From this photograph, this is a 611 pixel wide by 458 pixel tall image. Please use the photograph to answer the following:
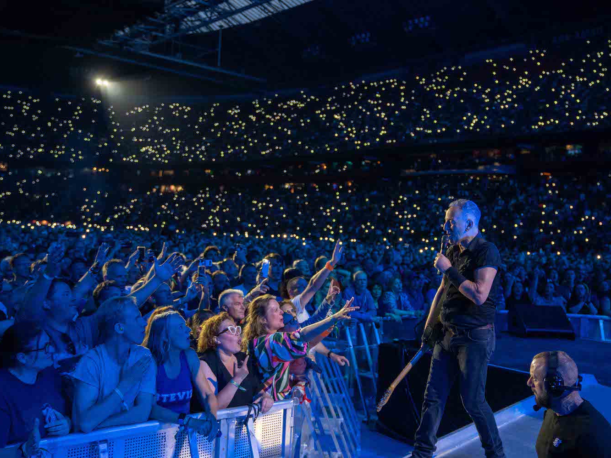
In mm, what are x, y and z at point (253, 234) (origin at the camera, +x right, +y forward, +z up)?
(-2482, 29175, -253)

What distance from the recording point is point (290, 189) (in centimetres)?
3138

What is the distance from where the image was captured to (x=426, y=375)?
19.8ft

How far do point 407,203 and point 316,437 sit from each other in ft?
68.3

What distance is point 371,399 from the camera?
269 inches

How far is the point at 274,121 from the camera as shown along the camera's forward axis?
31575 millimetres

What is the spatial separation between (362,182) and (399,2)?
836cm

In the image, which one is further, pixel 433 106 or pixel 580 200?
pixel 433 106

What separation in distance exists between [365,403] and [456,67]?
20.5 meters

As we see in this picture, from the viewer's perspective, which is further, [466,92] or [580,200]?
[466,92]

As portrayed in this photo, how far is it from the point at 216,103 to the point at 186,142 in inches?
121

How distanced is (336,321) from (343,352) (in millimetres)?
2502

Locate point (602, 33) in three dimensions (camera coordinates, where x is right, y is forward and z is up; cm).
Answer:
(1004, 2052, 662)

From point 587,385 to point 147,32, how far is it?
67.0 ft

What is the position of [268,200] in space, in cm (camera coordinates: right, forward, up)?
(-185, 3069, 142)

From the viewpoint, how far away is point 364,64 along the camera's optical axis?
92.0 feet

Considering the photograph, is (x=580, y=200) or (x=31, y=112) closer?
(x=580, y=200)

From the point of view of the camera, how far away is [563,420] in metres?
2.93

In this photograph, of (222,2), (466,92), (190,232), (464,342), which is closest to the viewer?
(464,342)

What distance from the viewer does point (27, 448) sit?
261 centimetres

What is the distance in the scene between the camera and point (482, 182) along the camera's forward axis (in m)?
22.7

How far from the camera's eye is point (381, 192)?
26430 mm

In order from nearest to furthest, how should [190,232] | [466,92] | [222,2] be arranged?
[222,2] < [466,92] < [190,232]
